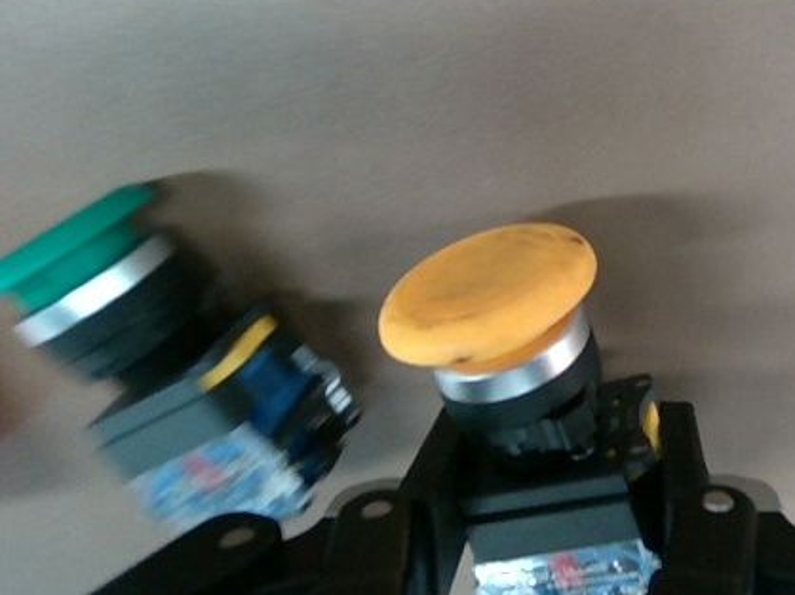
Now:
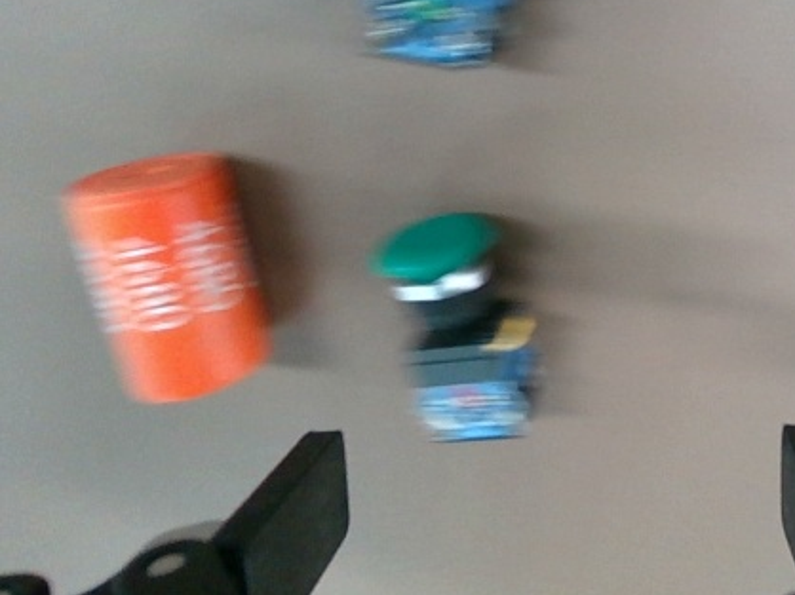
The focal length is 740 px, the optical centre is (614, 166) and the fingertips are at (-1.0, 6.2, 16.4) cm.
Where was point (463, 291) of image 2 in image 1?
[106, 302]
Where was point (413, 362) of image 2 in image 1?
[107, 440]
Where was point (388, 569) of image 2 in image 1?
out of view
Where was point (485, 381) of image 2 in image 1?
[215, 436]
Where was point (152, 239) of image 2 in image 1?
out of view
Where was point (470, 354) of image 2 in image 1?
[174, 401]
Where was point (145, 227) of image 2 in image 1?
out of view
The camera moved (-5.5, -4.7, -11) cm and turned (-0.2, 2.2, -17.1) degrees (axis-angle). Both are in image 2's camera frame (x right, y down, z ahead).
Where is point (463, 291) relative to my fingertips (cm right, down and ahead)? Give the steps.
Same point in image 1: (106, 302)
Lens distortion: small
With the camera's turn undone = (106, 302) rotated by (0.2, -2.2, 17.1) degrees = (46, 139)
Parallax in x = 46 - 463 = -417 px
Pixels from centre = 46 - 614 = -568 px
Depth = (focal length × move right - pixels from centre × move ahead) / parallax = (740 × (-5.5) - (-568) × (-11)) / (-417) = (-4070 - 6248) / (-417) = -10318 / (-417) = 24.7 cm
Right of the camera = (x - centre x) × depth / focal length = (463 - 614) × 24.7 / 740 = -5.0 cm
Down from the camera = (y - centre y) × depth / focal length = (291 - 166) × 24.7 / 740 = 4.2 cm
From the fingertips = (right, down, depth) - fingertips = (-5.0, 4.2, 24.7) - (-1.0, 6.2, 16.4) = (-4.0, -2.0, 8.3) cm
If I closed now, would that point be between the fingertips? no
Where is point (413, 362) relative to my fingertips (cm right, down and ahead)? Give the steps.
Same point in image 1: (107, 440)
Lens distortion: small
With the camera's turn undone = (107, 440) rotated by (0.2, -2.2, 17.1) degrees = (5, 275)
Parallax in x = 5 - 413 = -408 px
Pixels from centre = 5 - 614 = -609 px
Depth = (focal length × move right - pixels from centre × move ahead) / parallax = (740 × (-5.5) - (-609) × (-11)) / (-408) = (-4070 - 6699) / (-408) = -10769 / (-408) = 26.4 cm
Right of the camera = (x - centre x) × depth / focal length = (413 - 614) × 26.4 / 740 = -7.2 cm
Down from the camera = (y - centre y) × depth / focal length = (362 - 166) × 26.4 / 740 = 7.0 cm
From the fingertips = (right, down, depth) - fingertips = (-7.2, 7.0, 26.4) - (-1.0, 6.2, 16.4) = (-6.2, 0.8, 10.0) cm
If I closed now, would that point be between the fingertips? no
